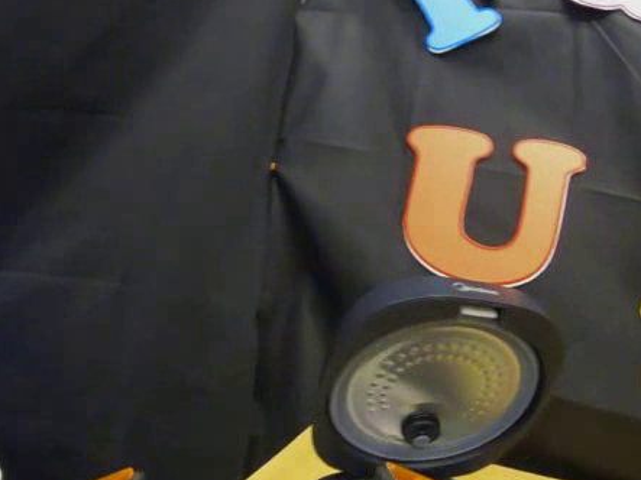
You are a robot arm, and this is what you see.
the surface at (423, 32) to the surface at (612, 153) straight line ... 458 mm
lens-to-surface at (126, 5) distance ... 705 mm
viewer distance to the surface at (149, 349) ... 810 mm
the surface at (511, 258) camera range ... 703 mm
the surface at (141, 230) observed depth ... 787 mm
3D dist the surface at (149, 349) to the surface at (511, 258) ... 680 mm
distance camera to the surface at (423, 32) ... 837 mm
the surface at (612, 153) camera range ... 619 mm
